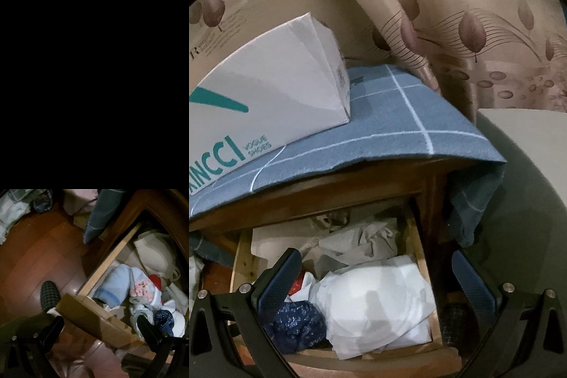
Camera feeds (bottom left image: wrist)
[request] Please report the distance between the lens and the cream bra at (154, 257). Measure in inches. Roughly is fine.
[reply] 7 inches
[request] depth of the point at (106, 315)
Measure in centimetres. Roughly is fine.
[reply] 12 centimetres
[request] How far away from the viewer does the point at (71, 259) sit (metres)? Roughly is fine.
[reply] 0.46 metres
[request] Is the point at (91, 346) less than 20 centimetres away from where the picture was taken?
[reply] No
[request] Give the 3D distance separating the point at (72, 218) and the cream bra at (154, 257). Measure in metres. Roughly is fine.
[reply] 0.59 metres
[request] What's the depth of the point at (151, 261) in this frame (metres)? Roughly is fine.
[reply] 0.19 metres
